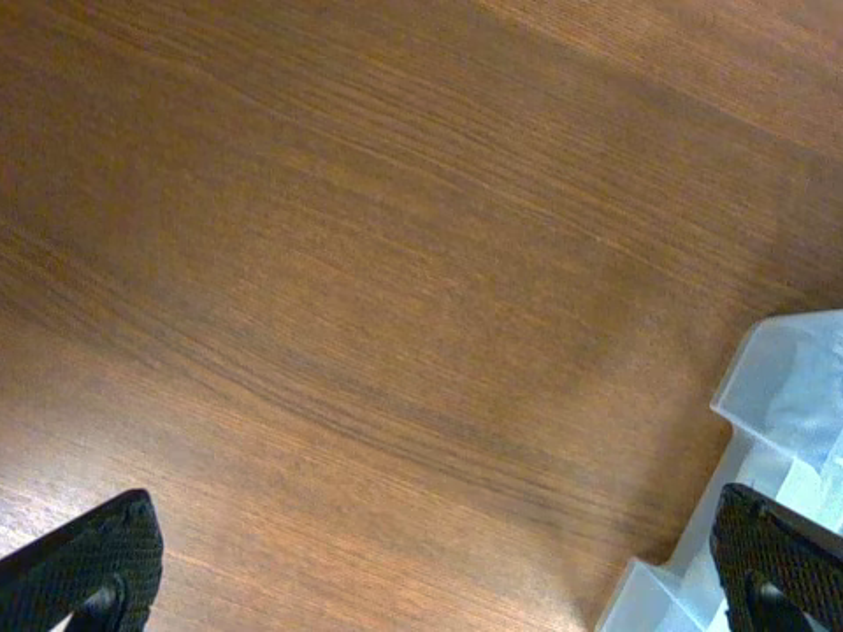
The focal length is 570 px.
find the forward offset of the container at (812, 432) from the fingertips along the approach axis
13.8 centimeters.
Does the container at (812, 432) lie left or right of the jaws?
Right.
